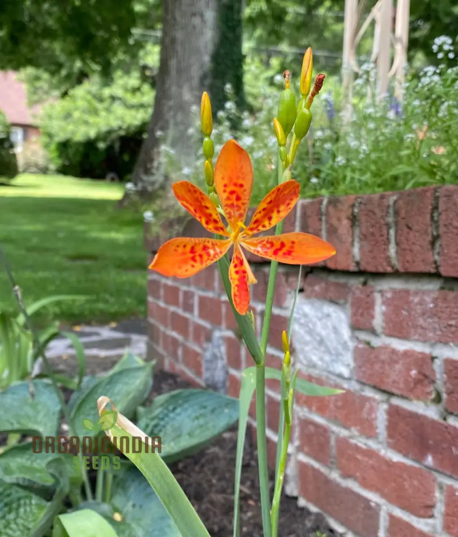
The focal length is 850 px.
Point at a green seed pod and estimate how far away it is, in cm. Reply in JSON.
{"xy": [286, 110], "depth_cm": 27.8}
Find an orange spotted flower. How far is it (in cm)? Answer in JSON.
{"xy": [236, 230], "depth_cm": 27.5}
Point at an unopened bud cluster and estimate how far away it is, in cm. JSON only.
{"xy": [295, 111], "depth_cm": 27.9}
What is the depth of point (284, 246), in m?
0.27
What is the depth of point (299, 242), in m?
0.27
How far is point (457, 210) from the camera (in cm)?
41.4
